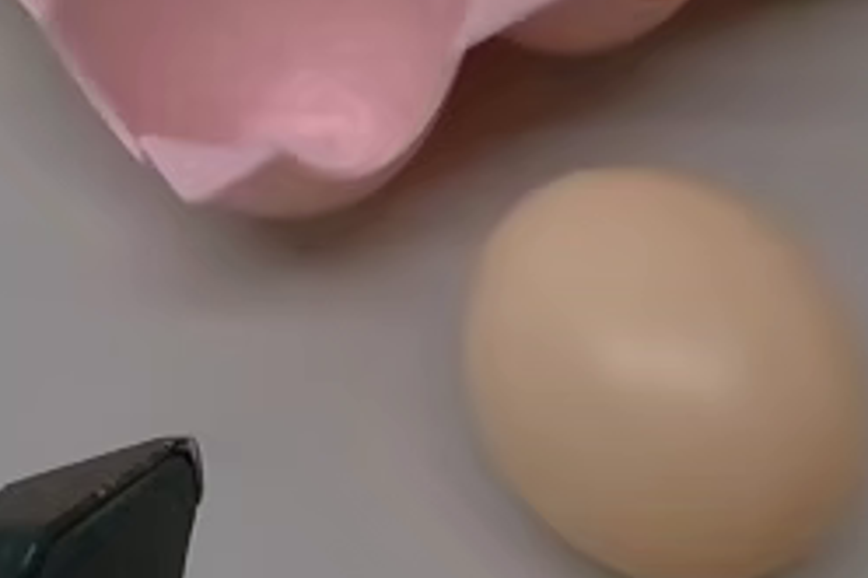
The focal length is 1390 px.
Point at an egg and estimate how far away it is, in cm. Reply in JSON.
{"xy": [670, 373], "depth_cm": 13.3}
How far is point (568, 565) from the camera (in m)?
0.153
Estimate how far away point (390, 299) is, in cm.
17.4
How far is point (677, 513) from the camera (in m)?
0.137
